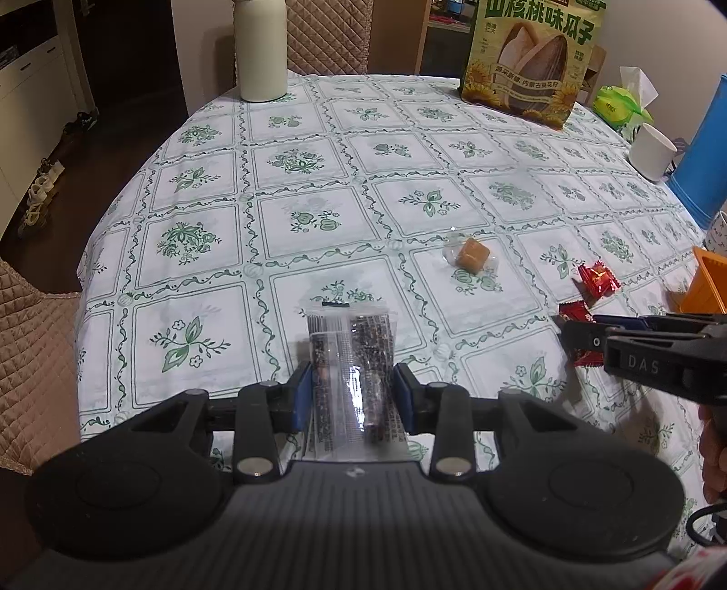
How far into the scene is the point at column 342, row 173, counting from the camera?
Looks like 0.302 meters.
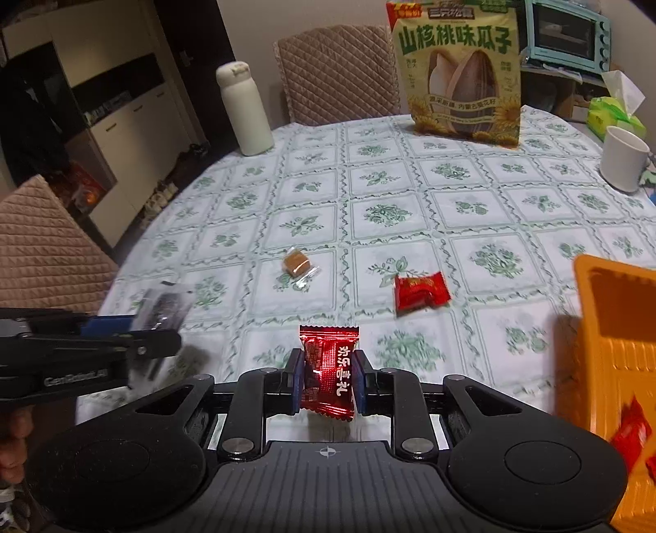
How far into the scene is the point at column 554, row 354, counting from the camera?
Looks like 0.192 meters.
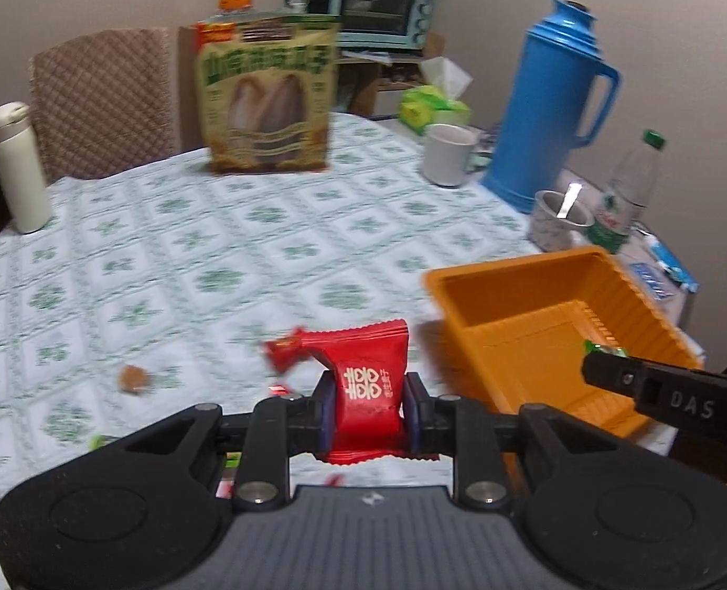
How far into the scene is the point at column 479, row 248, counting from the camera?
Looks like 0.503 meters.
